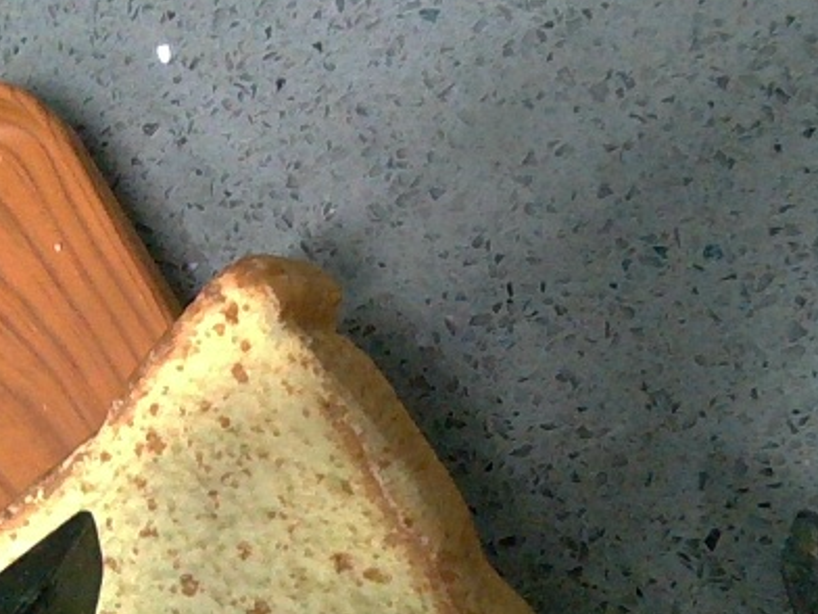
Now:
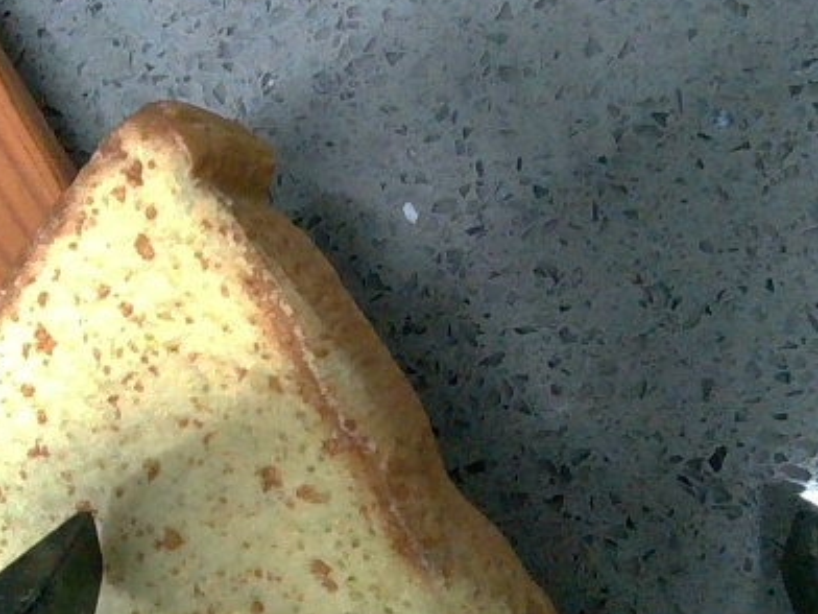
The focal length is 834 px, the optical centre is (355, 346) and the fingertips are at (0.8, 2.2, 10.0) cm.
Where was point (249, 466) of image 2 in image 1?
[325, 552]
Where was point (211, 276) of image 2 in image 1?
[295, 400]
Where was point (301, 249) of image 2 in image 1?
[365, 372]
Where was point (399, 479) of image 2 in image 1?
[446, 566]
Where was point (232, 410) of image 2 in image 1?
[312, 506]
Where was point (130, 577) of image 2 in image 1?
out of view
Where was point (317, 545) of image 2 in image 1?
out of view
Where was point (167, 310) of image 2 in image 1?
[259, 424]
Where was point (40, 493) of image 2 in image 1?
[150, 567]
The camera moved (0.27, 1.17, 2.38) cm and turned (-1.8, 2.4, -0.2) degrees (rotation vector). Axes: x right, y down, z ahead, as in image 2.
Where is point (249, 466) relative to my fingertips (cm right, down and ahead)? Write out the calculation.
Match in image 1: (325, 552)
Lens distortion: small
Without the rotation = (325, 552) rotated by (1.8, -2.4, 0.2) degrees = (290, 525)
Disparity in y = 525 - 466 = 59 px
Pixels from centre = 525 - 346 = 179 px
Depth = (focal length * move down - pixels from centre * move ahead) / disparity = (834 * 1.17 - 179 * 2.38) / 59 = (975.78 - 426.02) / 59 = 549.76 / 59 = 9.3 cm
Right of the camera = (x - centre x) * depth / focal length = (249 - 355) * 9.3 / 834 = -1.2 cm
Down from the camera = (y - centre y) * depth / focal length = (466 - 346) * 9.3 / 834 = 1.3 cm
Offset = (right, down, depth) - fingertips = (-1.2, 1.3, 9.3) - (0.8, 2.2, 10.0) = (-2.0, -0.9, -0.7) cm
Between the fingers? maybe
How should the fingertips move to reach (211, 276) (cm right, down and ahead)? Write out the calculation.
Match in image 1: (295, 400)
Lens distortion: small
Without the rotation = (295, 400) rotated by (1.8, -2.4, 0.2) degrees = (260, 374)
Disparity in y = 374 - 276 = 98 px
Pixels from centre = 374 - 346 = 28 px
Depth = (focal length * move down - pixels from centre * move ahead) / disparity = (834 * 1.17 - 28 * 2.38) / 98 = (975.78 - 66.64) / 98 = 909.14 / 98 = 9.3 cm
Right of the camera = (x - centre x) * depth / focal length = (211 - 355) * 9.3 / 834 = -1.6 cm
Down from the camera = (y - centre y) * depth / focal length = (276 - 346) * 9.3 / 834 = -0.8 cm
Offset = (right, down, depth) - fingertips = (-1.6, -0.8, 9.3) - (0.8, 2.2, 10.0) = (-2.4, -3.0, -0.7) cm
Between the fingers? no
